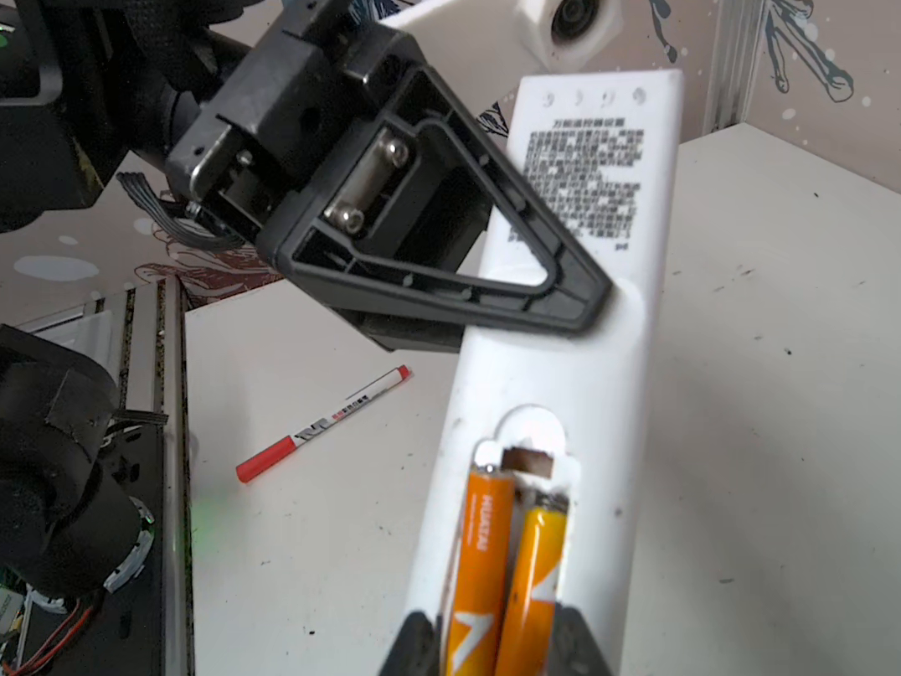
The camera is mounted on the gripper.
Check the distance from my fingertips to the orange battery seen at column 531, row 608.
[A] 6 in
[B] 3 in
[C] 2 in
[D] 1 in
[D]
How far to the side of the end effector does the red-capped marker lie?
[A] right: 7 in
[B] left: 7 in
[B]
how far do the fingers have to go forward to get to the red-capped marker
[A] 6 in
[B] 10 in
[B]
